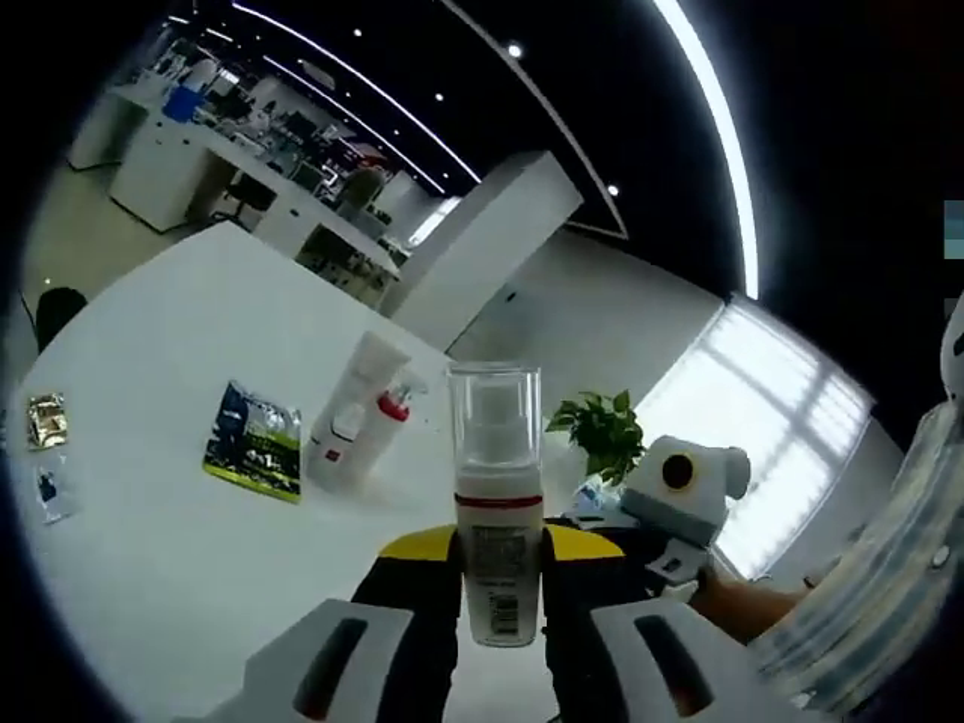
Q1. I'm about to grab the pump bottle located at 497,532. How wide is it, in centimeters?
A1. Roughly 2.8 cm.

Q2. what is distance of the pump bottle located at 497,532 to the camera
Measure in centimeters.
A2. The depth is 9.3 cm.

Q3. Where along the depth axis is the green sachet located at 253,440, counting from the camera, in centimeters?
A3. About 28.2 cm from the camera.

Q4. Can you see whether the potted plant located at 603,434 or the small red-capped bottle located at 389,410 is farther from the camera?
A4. I'd go with the potted plant.

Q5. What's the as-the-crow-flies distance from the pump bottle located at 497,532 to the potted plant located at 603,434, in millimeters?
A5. Close to 987 mm.

